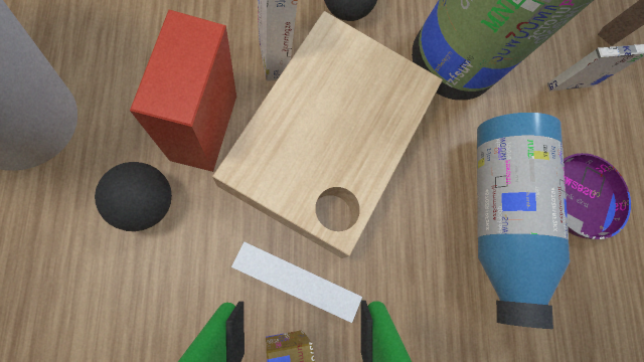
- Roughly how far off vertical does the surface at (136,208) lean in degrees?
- approximately 53°
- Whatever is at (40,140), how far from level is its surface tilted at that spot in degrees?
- approximately 84°
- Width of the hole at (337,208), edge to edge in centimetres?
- approximately 2.7 cm
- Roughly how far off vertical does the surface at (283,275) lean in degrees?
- approximately 90°
